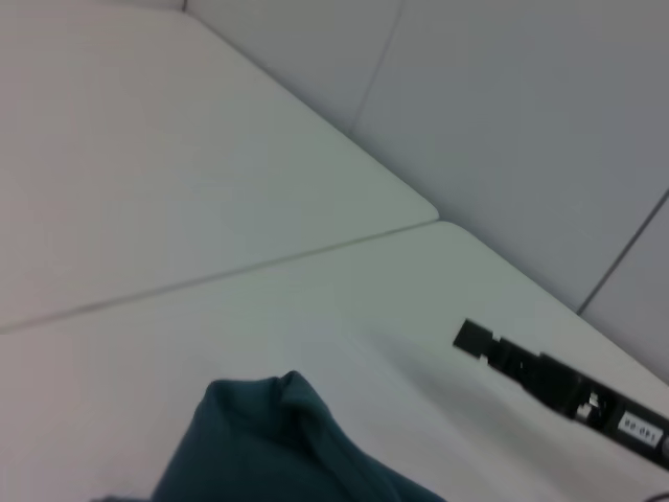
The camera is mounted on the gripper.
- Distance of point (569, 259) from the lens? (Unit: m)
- 0.712m
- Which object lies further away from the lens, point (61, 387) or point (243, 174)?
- point (243, 174)
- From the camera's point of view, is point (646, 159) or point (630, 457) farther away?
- point (646, 159)
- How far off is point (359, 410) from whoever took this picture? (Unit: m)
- 0.457m
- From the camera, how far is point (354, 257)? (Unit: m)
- 0.625m
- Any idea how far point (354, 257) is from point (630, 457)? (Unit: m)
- 0.294m
